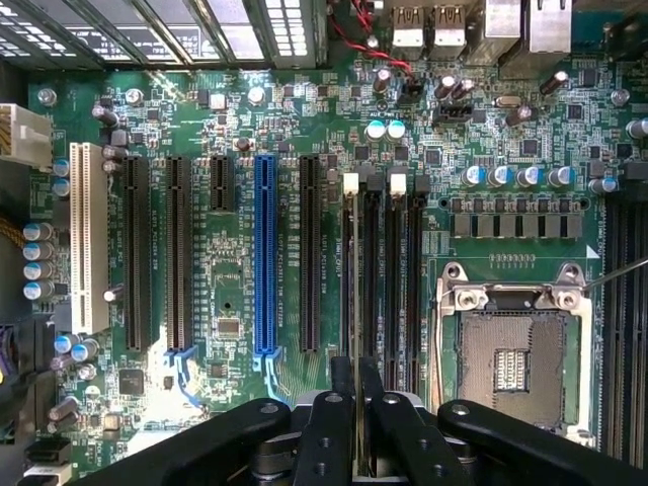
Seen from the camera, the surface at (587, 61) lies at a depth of 18.5 cm.
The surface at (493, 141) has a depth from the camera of 18.7 cm.
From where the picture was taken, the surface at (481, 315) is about 18.7 cm away.
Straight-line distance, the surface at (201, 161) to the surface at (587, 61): 18.8 cm.
